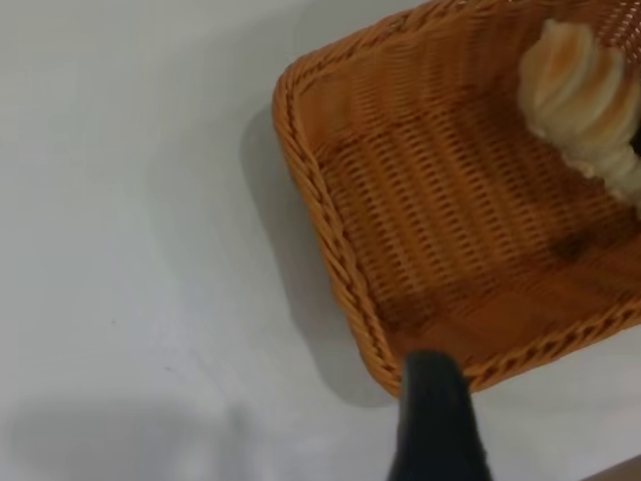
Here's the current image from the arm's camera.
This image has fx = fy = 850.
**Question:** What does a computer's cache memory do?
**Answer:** It keeps frequently used data close to the processor so it can be reached faster.

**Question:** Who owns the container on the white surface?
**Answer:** The photo can't show who owns it, so I can't tell.

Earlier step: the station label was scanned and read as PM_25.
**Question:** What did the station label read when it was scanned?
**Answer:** PM_25

**Question:** Give me the depth of the point at column 551, row 4.
**Answer:** Approximately 53.0 cm

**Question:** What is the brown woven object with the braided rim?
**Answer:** It is a basket.

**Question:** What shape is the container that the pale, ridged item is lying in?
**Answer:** Rectangular with rounded corners

